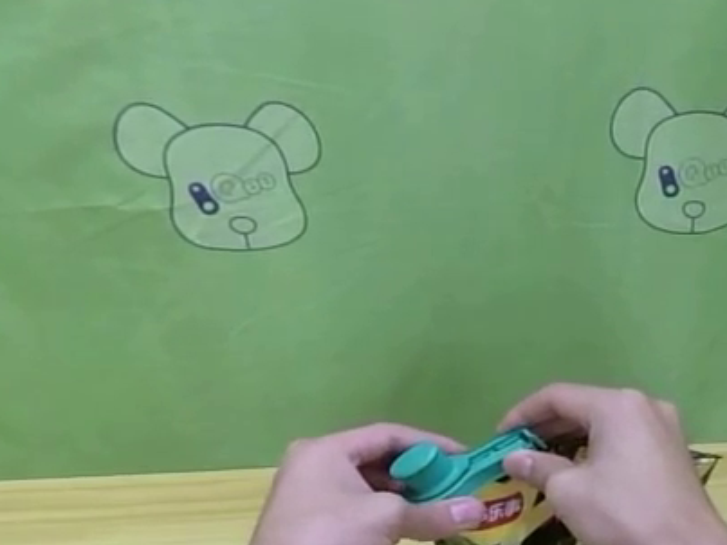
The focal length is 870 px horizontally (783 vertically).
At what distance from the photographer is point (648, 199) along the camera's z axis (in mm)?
607

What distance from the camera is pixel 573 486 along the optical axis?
377 millimetres

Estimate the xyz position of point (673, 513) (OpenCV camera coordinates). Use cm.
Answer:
(12.7, 11.2, 34.2)

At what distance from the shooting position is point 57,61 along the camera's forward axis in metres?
0.600

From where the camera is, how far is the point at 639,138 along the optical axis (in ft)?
1.931

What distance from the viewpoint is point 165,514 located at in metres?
0.685

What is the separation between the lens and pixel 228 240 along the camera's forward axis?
26.02 inches

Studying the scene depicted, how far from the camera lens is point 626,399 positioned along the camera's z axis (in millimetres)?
393

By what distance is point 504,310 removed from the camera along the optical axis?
26.34 inches

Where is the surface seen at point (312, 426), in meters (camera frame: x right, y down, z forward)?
(-0.041, 0.140, 0.744)

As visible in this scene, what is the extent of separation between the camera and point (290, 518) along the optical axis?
1.338 feet
